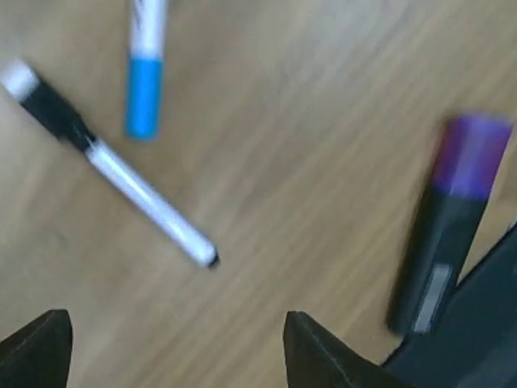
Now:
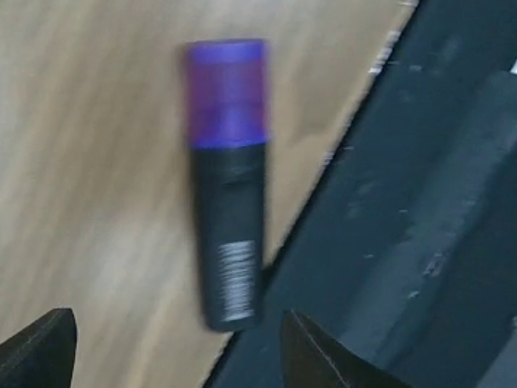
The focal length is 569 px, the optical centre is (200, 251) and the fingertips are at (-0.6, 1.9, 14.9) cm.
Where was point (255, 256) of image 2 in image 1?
[449, 283]
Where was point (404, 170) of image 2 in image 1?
out of view
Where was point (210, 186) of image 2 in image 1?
[434, 218]
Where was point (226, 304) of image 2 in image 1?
[419, 315]
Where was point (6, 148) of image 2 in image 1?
[300, 156]
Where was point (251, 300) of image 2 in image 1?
[434, 317]
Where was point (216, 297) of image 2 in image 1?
[414, 307]
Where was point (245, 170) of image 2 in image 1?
[466, 213]
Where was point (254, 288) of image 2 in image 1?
[439, 308]
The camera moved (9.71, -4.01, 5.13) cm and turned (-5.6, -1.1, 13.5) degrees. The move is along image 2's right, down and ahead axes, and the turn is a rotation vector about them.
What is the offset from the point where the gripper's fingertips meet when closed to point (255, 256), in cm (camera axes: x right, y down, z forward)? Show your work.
In image 1: (449, 283)
Lens distortion: small
Without the rotation = (449, 283) rotated by (5.6, 1.1, -13.5) degrees = (457, 167)
Shift in x = 457 − 255 = 202 px
Pixels from centre = 457 − 200 = 257 px
Depth = (focal length × move right − pixels from centre × move ahead) / shift = (569 × 9.71 − 257 × 5.13) / 202 = (5524.99 − 1318.41) / 202 = 4206.58 / 202 = 20.8 cm
Right of the camera = (x − centre x) × depth / focal length = (255 − 200) × 20.8 / 569 = 2.0 cm
Down from the camera = (y − centre y) × depth / focal length = (256 − 251) × 20.8 / 569 = 0.2 cm
Offset = (right, down, depth) − fingertips = (2.0, 0.2, 20.8) − (-0.6, 1.9, 14.9) = (2.6, -1.7, 5.9) cm
Between the fingers? no
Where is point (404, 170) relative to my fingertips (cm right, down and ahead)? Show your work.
In image 1: out of view, so can't triangulate
Estimated depth ≈ 22.0 cm
Right of the camera = (x − centre x) × depth / focal length = (404 − 200) × 22.0 / 569 = 7.9 cm
Down from the camera = (y − centre y) × depth / focal length = (170 − 251) × 22.0 / 569 = -3.1 cm
Offset = (right, down, depth) − fingertips = (7.9, -3.1, 22.0) − (-0.6, 1.9, 14.9) = (8.5, -5.0, 7.1) cm
Between the fingers? no
